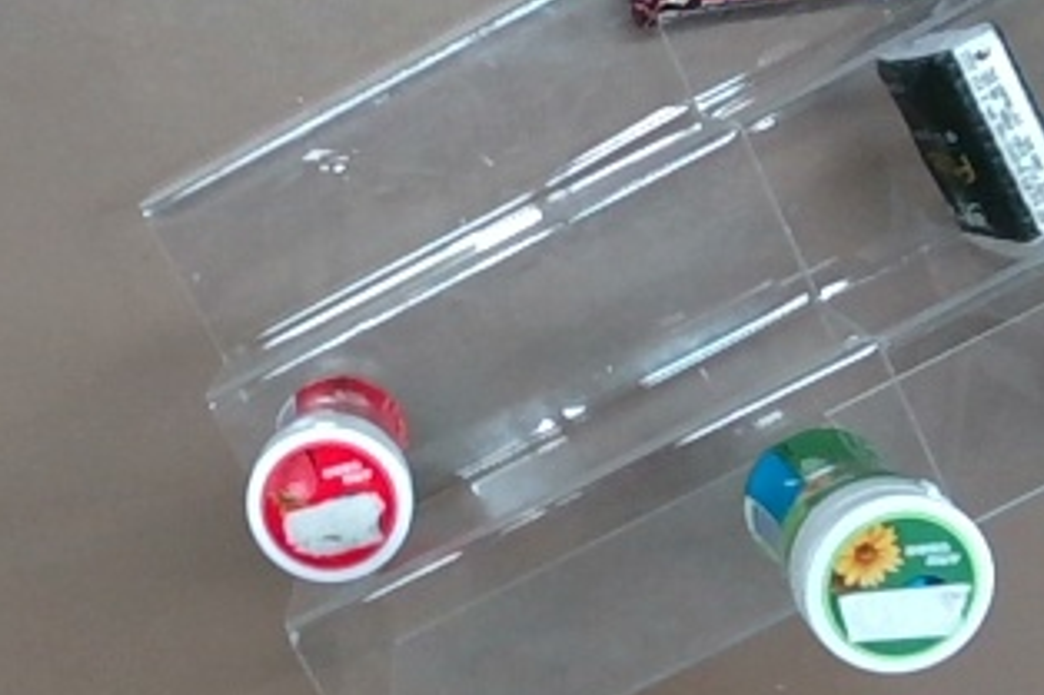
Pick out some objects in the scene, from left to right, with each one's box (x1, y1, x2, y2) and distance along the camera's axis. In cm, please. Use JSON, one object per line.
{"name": "white jar red label", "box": [246, 382, 412, 582], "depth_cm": 40.8}
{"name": "white jar green lid", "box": [745, 429, 994, 672], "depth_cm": 35.6}

